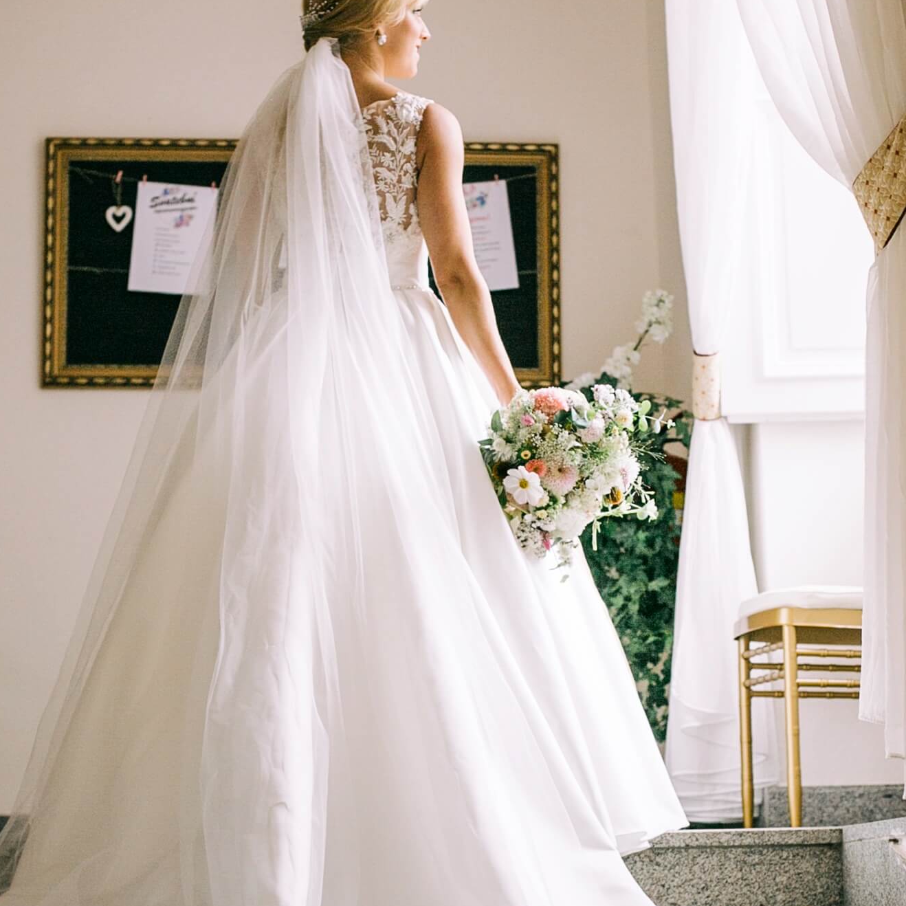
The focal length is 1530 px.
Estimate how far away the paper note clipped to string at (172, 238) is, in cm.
478.5
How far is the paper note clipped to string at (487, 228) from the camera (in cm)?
483.2
